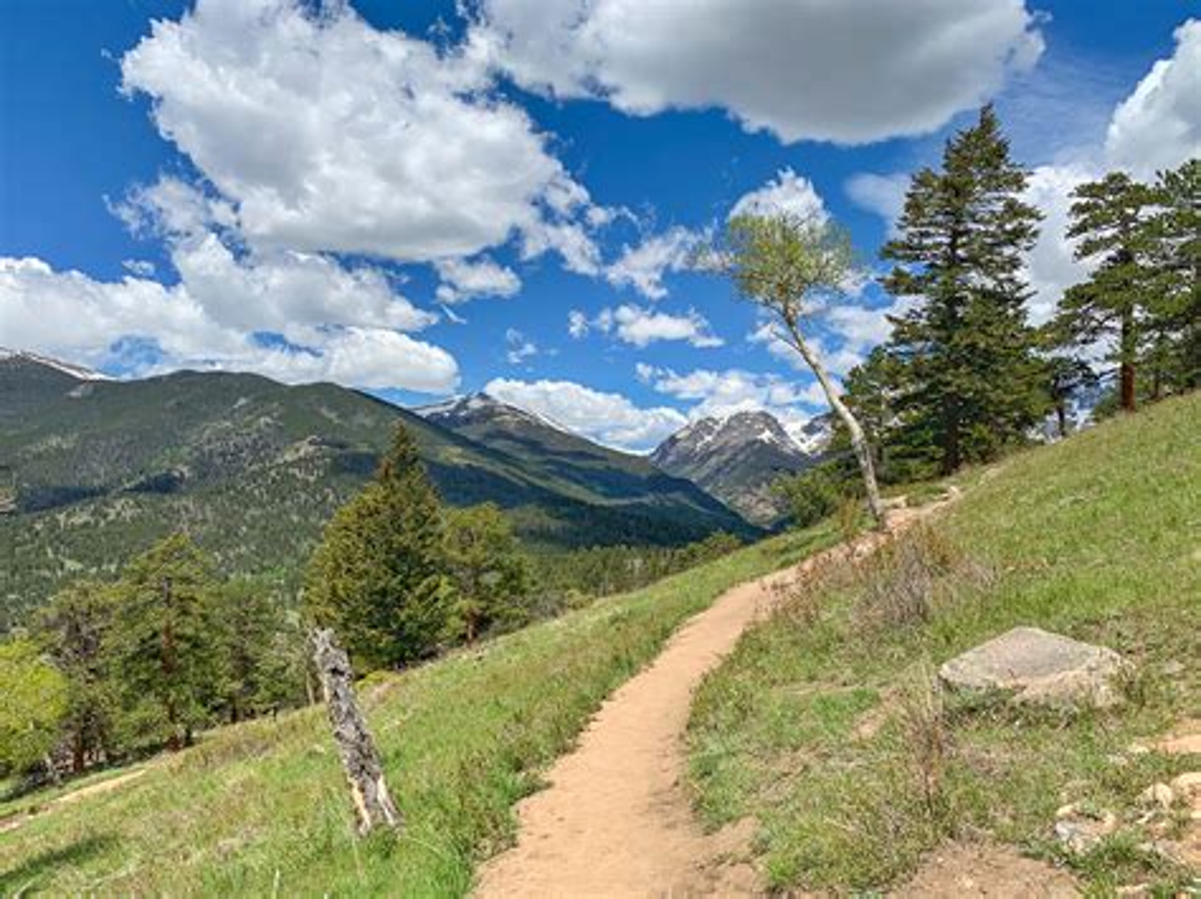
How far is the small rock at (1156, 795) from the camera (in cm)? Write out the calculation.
Endpoints: (1137, 798), (1176, 798)
Actual size ≈ 30.3 cm
Apparent size = 1176 - 1137 = 39 px
Focal length ≈ 840 px
Distance = focal length * actual size / apparent size = 840 * 30.3 / 39 = 652.6 cm
